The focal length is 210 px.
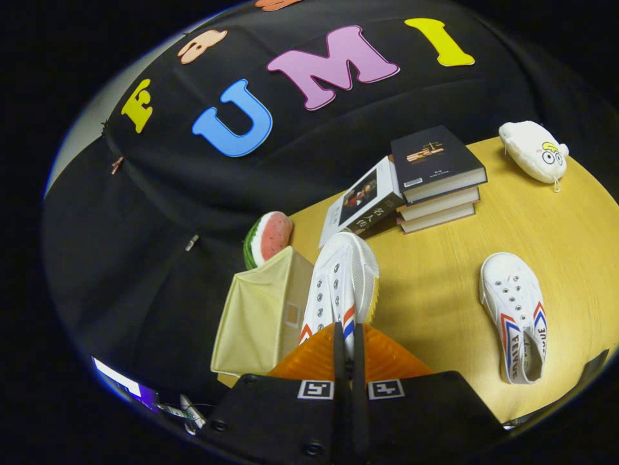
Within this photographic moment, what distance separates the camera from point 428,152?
39.2 centimetres

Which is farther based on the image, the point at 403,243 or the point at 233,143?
the point at 233,143

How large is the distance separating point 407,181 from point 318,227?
0.389m

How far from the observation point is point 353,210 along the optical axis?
0.483m

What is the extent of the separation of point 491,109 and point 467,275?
764mm

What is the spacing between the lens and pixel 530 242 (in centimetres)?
20.9

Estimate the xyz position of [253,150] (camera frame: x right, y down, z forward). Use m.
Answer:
(-0.243, -0.378, 0.783)

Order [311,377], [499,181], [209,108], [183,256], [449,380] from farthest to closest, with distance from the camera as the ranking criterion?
[183,256]
[209,108]
[499,181]
[311,377]
[449,380]

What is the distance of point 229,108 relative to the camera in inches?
25.66

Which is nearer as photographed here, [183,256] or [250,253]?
[250,253]

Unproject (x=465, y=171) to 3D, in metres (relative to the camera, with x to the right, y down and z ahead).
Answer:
(0.264, -0.129, 0.281)

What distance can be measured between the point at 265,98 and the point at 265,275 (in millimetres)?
690

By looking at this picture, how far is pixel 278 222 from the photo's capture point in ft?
2.419

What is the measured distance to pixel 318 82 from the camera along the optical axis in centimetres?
55.1

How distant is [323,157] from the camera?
0.769m

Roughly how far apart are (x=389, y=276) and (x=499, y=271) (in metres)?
0.222

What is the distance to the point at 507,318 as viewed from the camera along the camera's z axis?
14.9cm
